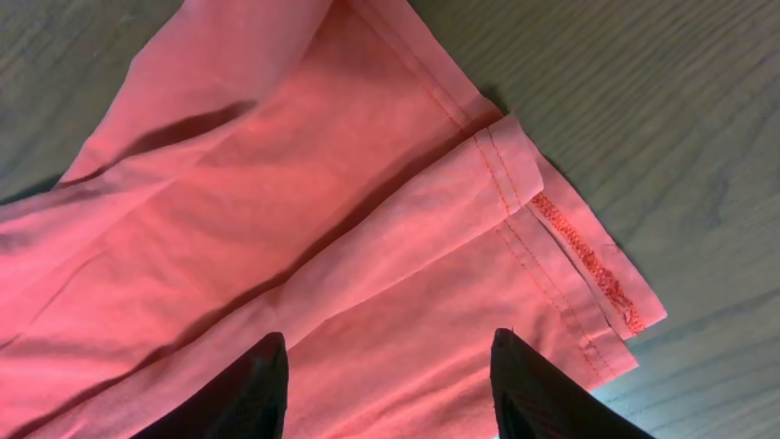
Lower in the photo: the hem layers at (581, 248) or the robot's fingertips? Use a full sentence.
In the photo, the robot's fingertips appear lower than the hem layers at (581, 248).
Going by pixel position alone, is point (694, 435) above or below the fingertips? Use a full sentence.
Point (694, 435) appears below the fingertips in the image.
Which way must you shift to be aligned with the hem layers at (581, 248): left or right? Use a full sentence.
Horizontally, the hem layers at (581, 248) are offset from the gripper to the right.
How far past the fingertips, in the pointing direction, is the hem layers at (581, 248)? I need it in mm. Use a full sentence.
The forward offset of the hem layers at (581, 248) from the gripper's fingertips along the approach axis is 101 mm.
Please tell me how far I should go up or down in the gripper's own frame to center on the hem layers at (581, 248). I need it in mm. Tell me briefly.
Move 24 mm down.
